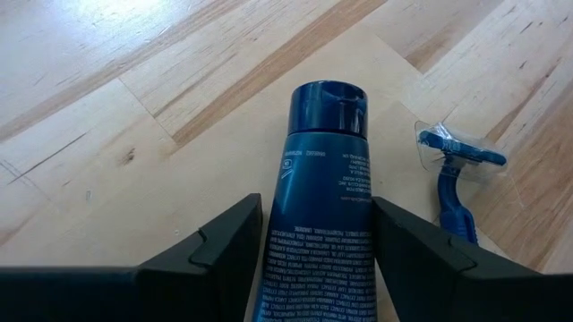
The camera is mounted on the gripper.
What's the depth to the spot at column 381, row 14 (millimetres)? Just the number.
Answer: 148
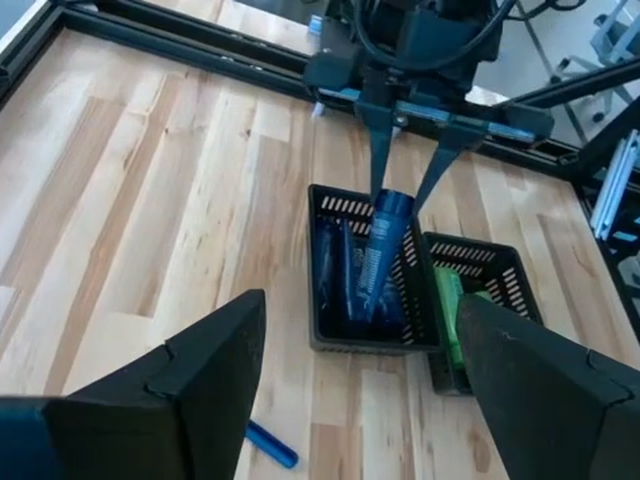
What's the depth to the spot at column 320, row 355 (millimetres)? Just the number.
Answer: 371
